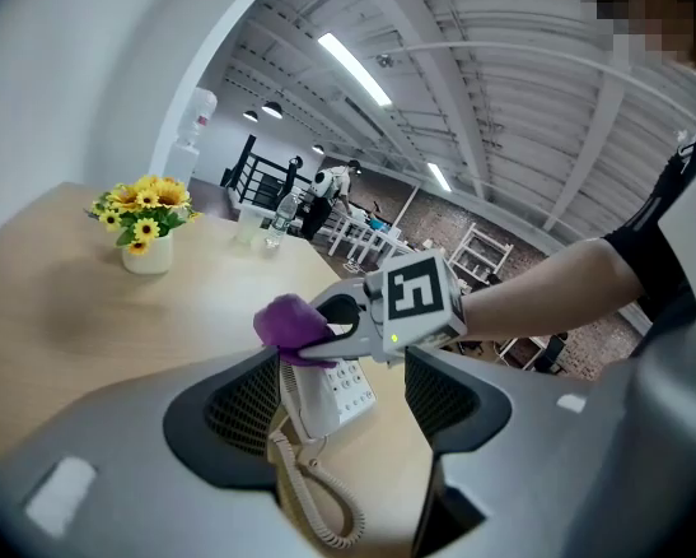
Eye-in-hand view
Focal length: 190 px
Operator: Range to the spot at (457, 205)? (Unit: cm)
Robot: Depth: 437.4 cm.
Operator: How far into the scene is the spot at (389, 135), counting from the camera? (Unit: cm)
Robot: 342.3 cm from the camera.
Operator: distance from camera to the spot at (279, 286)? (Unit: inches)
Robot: It's roughly 19.8 in from the lens.
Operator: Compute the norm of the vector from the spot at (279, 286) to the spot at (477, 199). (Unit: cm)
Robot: 508.4 cm
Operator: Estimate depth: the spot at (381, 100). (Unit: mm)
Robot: I'd estimate 1886 mm.
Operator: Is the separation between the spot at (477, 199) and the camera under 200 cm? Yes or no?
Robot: No.
